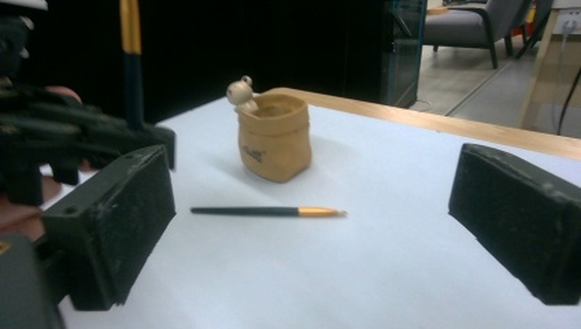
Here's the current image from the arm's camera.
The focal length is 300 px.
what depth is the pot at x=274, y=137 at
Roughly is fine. Roughly 29 cm from the viewpoint.
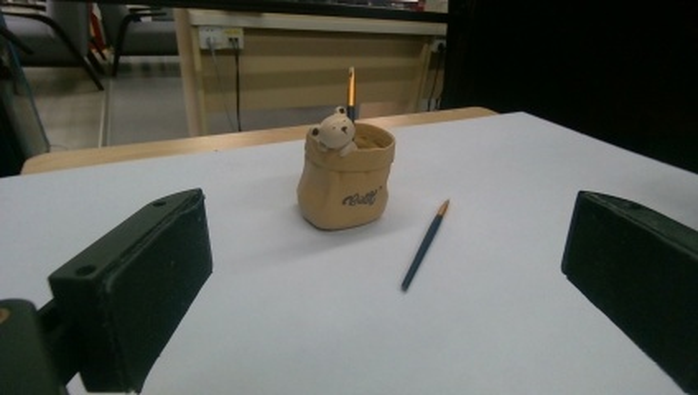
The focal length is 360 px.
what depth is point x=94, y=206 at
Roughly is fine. Roughly 32 cm from the viewpoint.
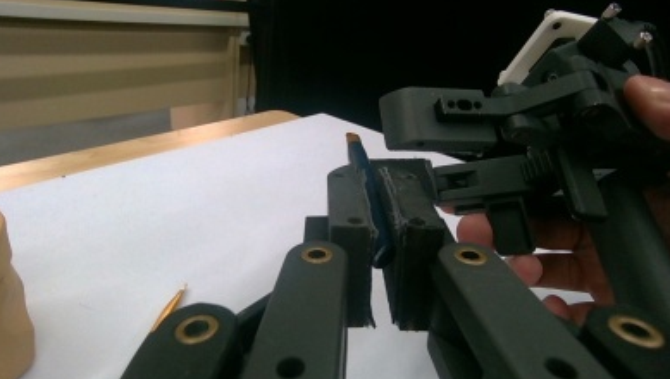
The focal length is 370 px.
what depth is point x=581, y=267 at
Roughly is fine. Roughly 18 cm from the viewpoint.
